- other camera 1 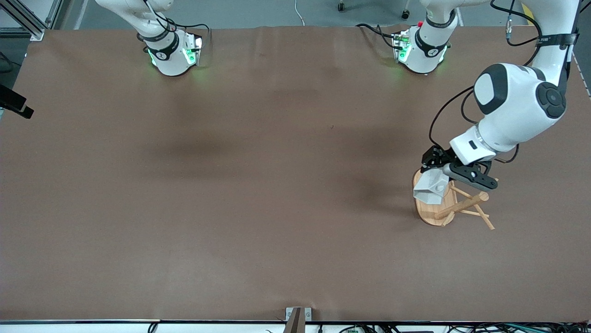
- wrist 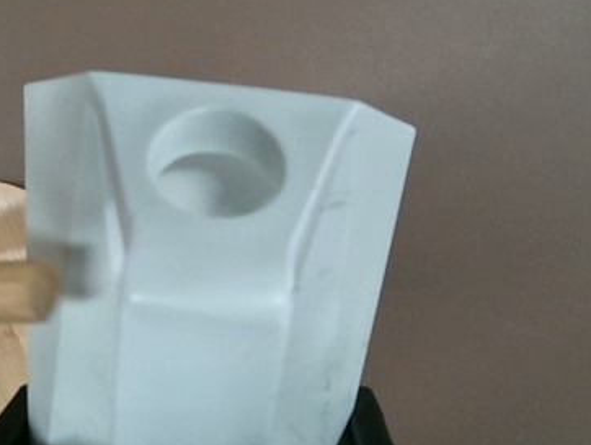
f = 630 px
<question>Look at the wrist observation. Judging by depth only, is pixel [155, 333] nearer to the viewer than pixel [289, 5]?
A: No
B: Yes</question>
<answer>B</answer>
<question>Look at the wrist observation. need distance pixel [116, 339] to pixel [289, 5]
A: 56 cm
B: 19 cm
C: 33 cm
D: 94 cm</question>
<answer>C</answer>
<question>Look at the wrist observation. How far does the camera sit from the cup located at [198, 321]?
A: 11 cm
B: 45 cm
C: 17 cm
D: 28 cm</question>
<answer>A</answer>
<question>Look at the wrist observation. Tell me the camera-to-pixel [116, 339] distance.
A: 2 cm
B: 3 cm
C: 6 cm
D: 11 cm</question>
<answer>D</answer>
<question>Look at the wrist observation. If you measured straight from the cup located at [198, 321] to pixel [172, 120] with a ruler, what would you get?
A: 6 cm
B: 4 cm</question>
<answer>B</answer>
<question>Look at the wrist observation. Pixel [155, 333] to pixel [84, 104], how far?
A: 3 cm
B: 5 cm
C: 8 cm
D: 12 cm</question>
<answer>B</answer>
